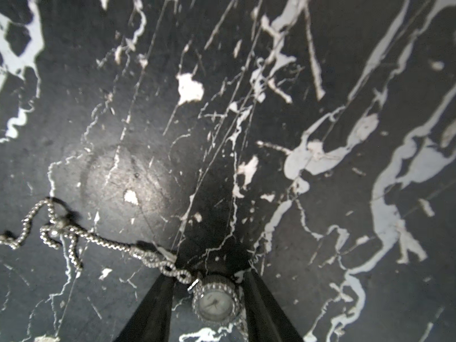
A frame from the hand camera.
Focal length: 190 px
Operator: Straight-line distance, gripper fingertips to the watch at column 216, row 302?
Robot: 0.009 m
